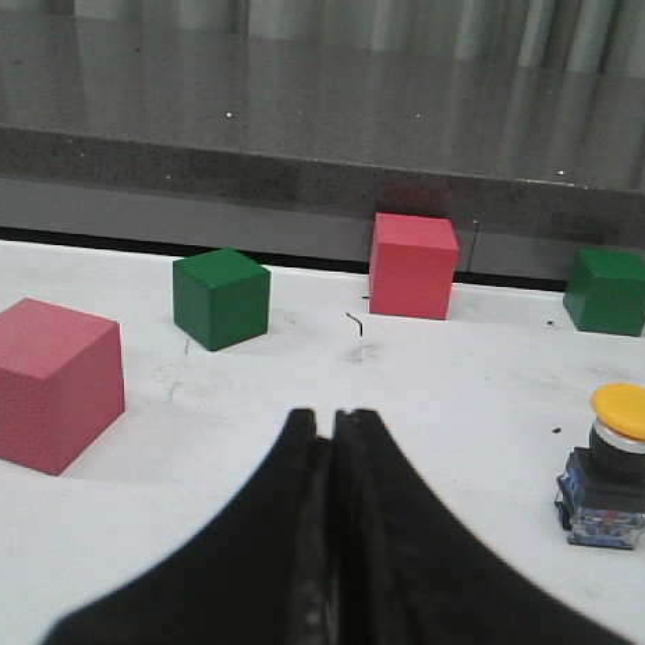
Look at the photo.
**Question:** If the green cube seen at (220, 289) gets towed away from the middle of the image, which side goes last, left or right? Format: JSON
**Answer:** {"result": "right"}

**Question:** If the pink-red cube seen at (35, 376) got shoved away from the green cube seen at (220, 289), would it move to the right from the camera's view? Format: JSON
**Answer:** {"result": "no"}

